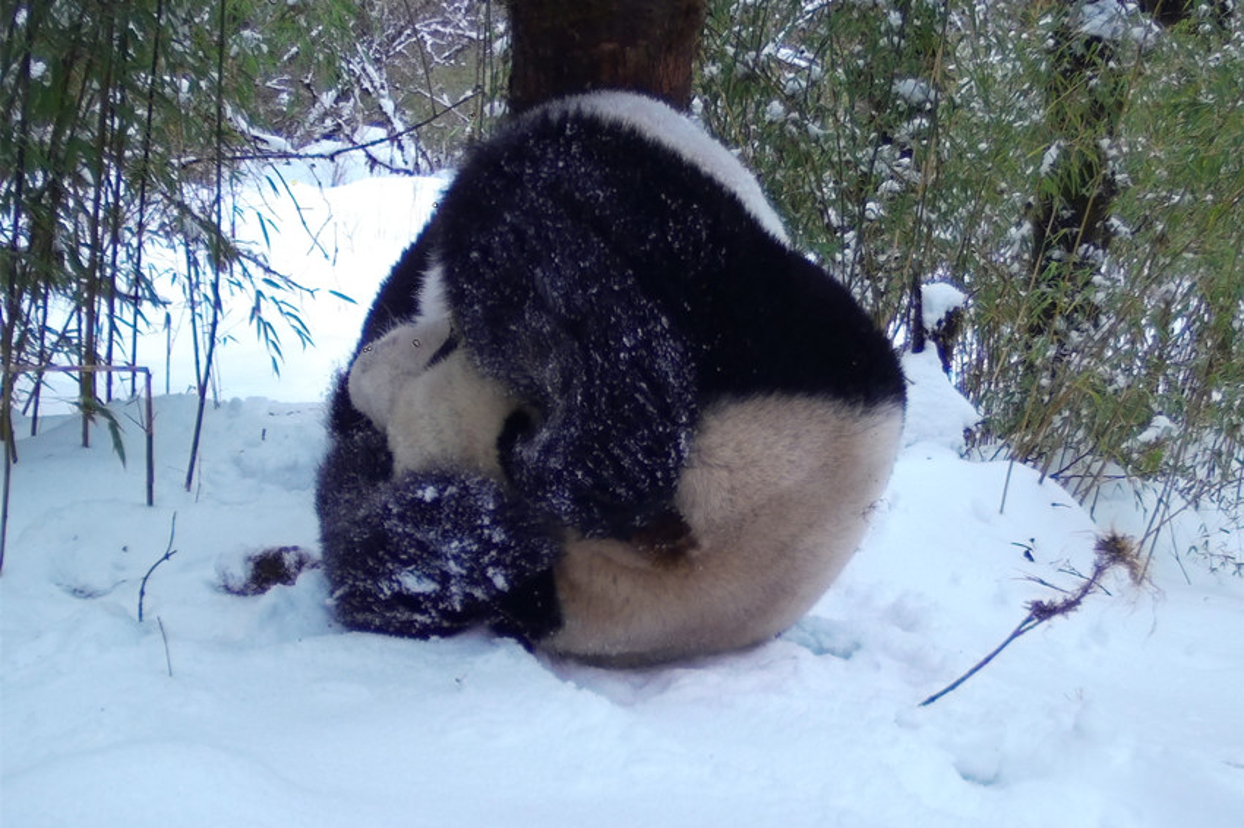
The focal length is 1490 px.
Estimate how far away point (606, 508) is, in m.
1.953
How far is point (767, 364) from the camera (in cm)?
194.9
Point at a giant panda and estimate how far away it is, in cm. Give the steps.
Position in the image: (606, 404)
Edges: (338, 615), (795, 250)
Span in the image = √((795 - 338)² + (615 - 250)²) = 585 px
Actual span ≈ 78.6 cm
Depth = focal length · actual span / span in the image = 1490 · 78.6 / 585 = 200.2 cm
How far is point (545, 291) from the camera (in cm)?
192.5
